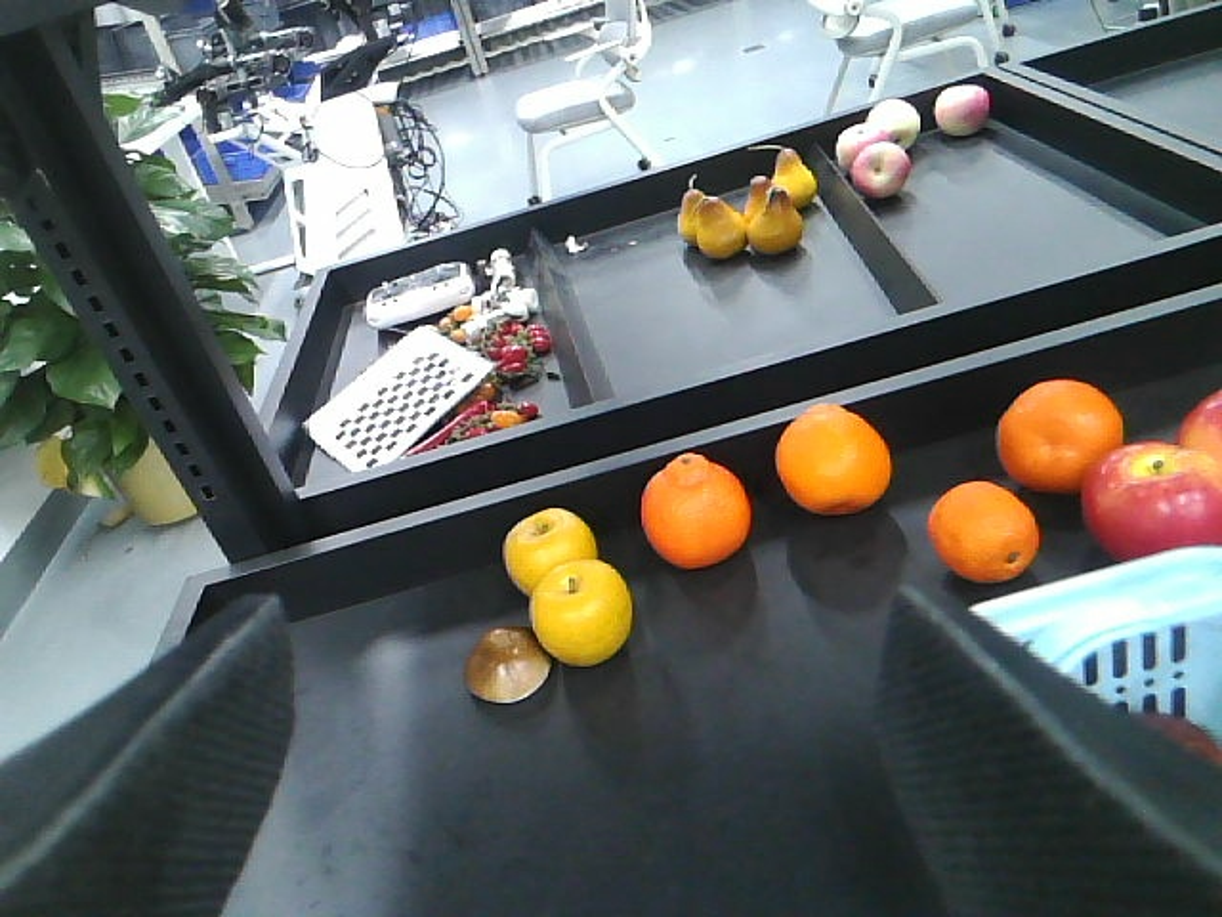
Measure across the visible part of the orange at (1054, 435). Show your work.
True span ≈ 9.2 cm
Edges: (1014, 480), (1097, 390)
Span in the image = √((1097 − 1014)² + (480 − 390)²) = 122 px
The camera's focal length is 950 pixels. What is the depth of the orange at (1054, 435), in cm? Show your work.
Depth = focal length × true span / span in the image = 950 × 9.2 / 122 = 71.6 cm
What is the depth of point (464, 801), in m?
0.67
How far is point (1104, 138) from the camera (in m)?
1.23
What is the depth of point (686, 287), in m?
1.30
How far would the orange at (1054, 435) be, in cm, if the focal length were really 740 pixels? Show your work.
Depth = focal length × true span / span in the image = 740 × 9.2 / 122 = 55.8 cm
